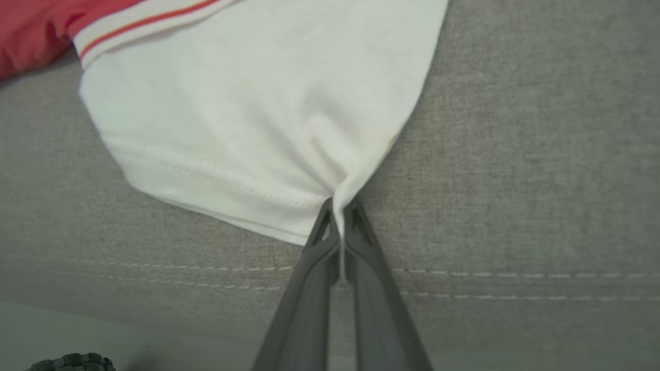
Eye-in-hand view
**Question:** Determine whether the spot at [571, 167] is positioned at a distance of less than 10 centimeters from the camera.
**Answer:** Yep.

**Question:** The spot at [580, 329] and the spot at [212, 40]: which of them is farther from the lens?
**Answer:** spot at [212, 40]

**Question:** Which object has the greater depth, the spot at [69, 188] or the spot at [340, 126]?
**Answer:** spot at [69, 188]

